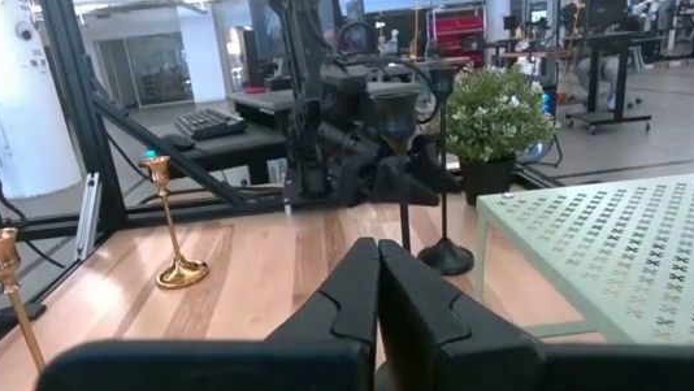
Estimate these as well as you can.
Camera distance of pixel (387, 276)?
Roughly 8.7 centimetres.
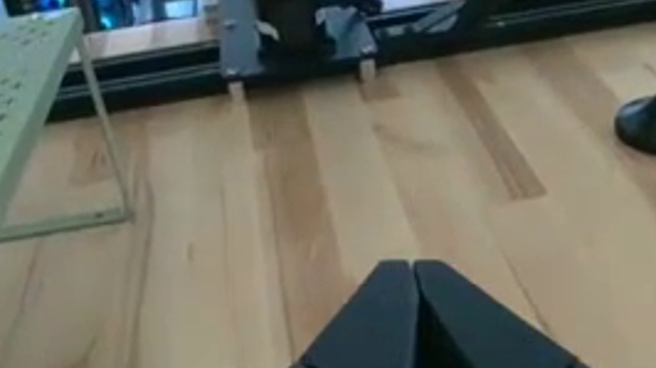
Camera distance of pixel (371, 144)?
Roughly 58.3 centimetres.
